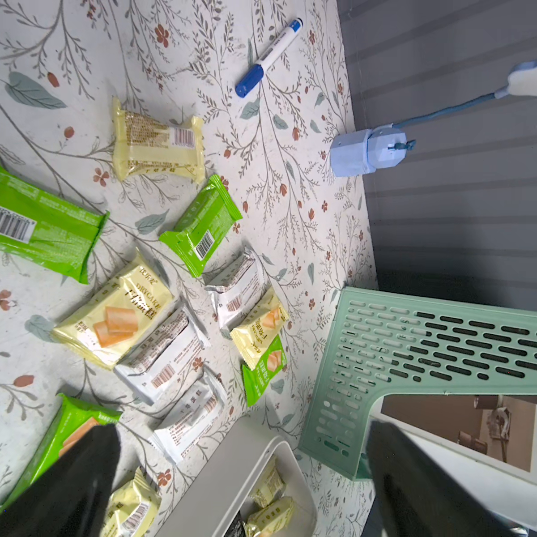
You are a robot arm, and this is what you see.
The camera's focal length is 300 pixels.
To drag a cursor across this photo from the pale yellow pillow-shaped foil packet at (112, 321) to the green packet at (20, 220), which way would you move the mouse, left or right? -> Left
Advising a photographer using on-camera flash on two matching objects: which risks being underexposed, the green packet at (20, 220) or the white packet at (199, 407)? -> The white packet
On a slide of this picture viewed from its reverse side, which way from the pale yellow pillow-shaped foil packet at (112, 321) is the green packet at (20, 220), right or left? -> Right
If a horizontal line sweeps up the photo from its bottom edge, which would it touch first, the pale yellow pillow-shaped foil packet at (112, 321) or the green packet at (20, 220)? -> The pale yellow pillow-shaped foil packet
